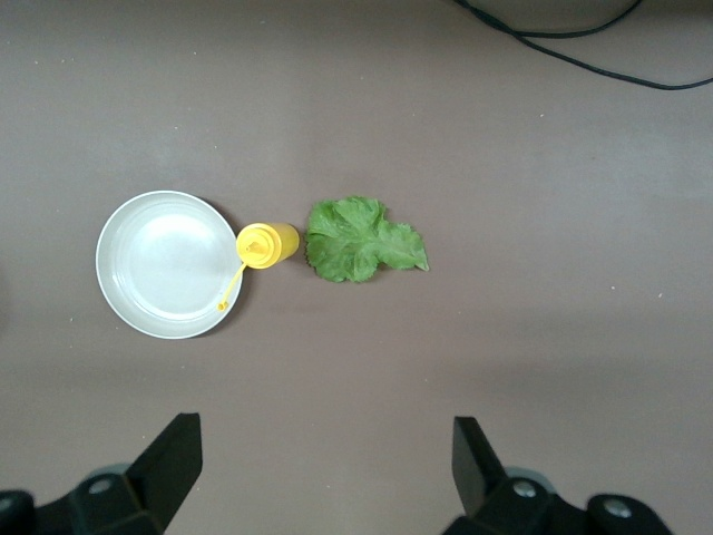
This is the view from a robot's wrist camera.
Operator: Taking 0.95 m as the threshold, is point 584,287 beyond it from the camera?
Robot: No
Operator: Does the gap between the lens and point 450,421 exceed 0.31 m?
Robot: Yes
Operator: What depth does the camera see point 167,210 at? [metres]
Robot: 0.575 m
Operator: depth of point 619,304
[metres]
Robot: 0.575 m
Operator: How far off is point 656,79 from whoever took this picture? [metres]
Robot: 0.543 m
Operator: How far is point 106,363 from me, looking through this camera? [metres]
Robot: 0.616 m
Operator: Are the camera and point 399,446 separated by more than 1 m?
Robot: No
